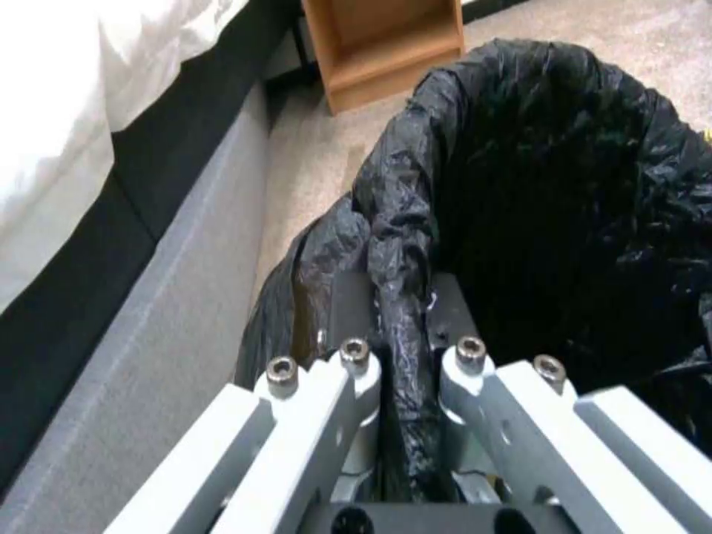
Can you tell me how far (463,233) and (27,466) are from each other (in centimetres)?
38.3

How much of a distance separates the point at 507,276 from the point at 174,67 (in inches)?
19.19

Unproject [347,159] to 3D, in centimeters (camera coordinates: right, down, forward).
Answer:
(-1.9, -19.6, 88.7)

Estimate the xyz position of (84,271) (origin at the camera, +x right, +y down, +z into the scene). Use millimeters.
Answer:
(-281, 4, 373)

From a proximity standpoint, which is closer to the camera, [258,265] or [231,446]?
[231,446]

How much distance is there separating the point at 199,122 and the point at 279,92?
32.04 inches

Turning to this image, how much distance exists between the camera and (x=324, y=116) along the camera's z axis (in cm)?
108.9

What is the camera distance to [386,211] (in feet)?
0.424

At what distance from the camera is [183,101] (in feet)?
1.831

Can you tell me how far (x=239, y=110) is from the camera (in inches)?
29.70

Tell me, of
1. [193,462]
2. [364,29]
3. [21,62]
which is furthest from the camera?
[364,29]

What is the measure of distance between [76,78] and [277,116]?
0.937m

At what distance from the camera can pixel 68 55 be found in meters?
0.303

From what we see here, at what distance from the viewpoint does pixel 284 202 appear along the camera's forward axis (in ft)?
2.786

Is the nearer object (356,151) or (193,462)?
(193,462)

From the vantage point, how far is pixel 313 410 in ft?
0.251

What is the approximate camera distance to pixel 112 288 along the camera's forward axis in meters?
0.407

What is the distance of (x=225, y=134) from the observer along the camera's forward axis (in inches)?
27.20

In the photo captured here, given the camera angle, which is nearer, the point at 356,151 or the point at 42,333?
the point at 42,333

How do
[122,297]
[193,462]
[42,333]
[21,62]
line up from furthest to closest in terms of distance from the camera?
[122,297] > [42,333] > [21,62] > [193,462]

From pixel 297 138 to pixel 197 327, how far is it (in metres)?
0.655

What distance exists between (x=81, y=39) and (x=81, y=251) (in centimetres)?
15.4

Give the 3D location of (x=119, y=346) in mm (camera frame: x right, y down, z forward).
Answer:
(-254, 66, 387)
